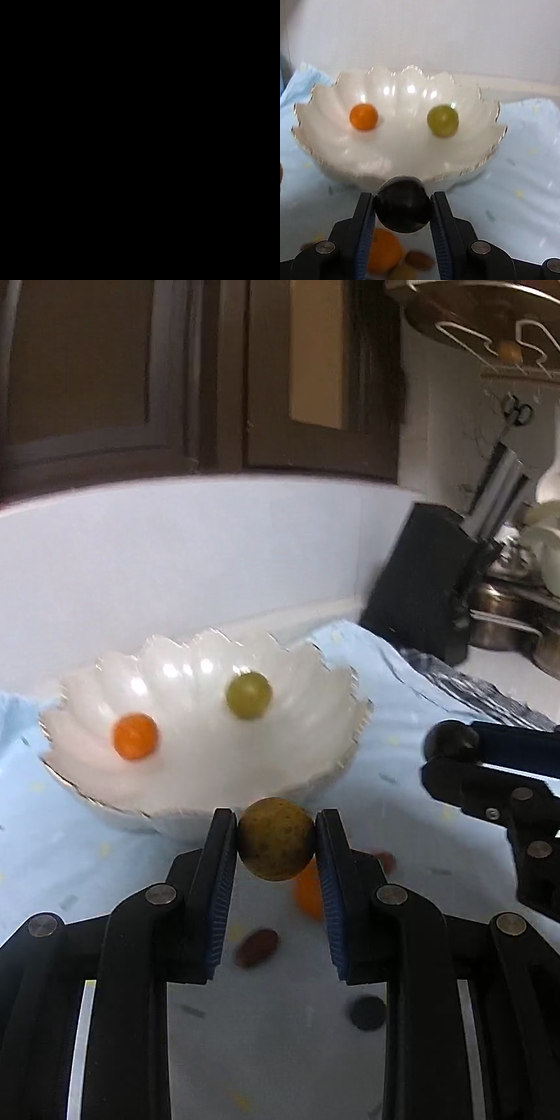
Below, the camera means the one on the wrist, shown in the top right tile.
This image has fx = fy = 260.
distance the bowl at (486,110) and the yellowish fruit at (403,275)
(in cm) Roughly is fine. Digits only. 25
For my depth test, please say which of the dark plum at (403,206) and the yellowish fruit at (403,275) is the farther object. yellowish fruit
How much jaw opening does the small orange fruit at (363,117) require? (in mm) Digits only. 45
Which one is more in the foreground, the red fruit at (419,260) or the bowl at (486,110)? red fruit
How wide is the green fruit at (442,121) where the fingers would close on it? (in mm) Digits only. 48
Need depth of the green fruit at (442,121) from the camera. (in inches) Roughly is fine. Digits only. 14
